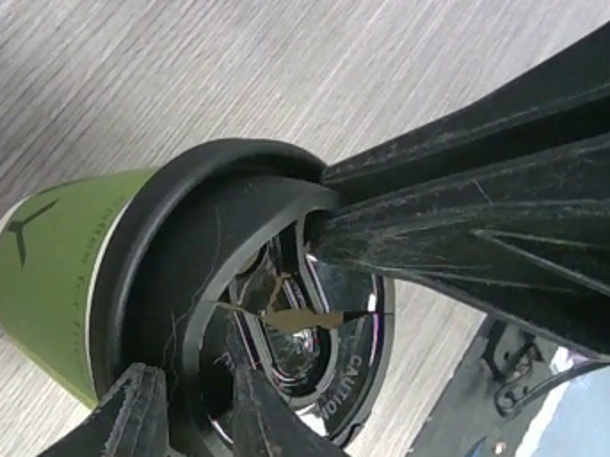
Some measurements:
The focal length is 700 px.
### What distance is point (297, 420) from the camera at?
About 10.6 cm

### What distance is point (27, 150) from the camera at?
About 23.5 cm

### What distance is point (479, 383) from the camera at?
About 45.7 cm

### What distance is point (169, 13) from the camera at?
About 27.3 cm

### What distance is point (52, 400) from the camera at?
About 24.7 cm

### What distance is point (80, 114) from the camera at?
About 24.8 cm

